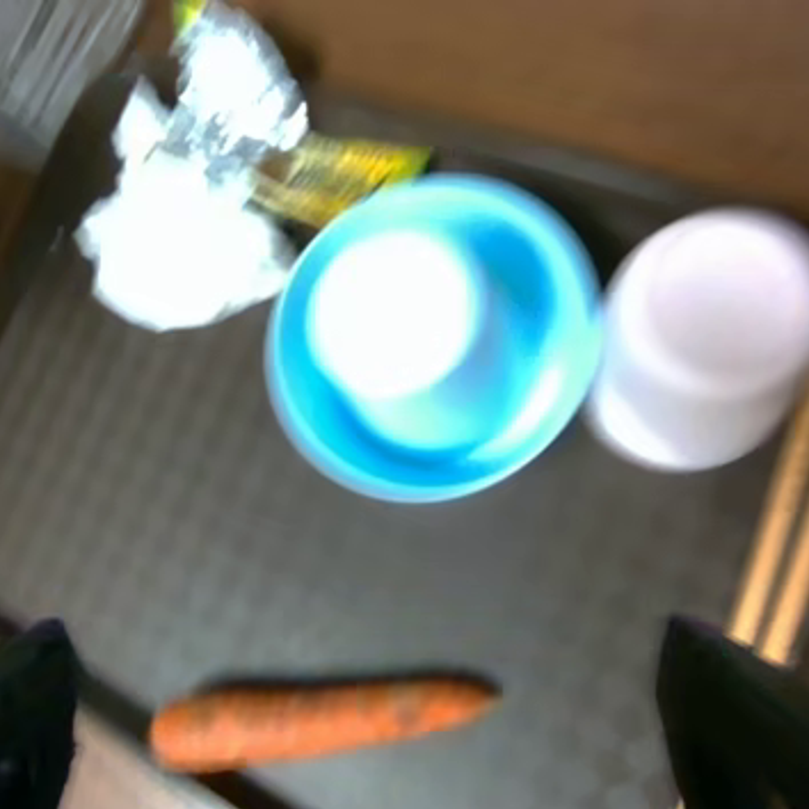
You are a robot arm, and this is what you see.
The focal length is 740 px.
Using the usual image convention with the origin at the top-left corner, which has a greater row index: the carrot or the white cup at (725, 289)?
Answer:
the carrot
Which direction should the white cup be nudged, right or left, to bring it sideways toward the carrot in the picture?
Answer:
left
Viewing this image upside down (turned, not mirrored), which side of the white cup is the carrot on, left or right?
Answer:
right
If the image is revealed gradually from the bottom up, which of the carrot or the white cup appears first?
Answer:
the carrot
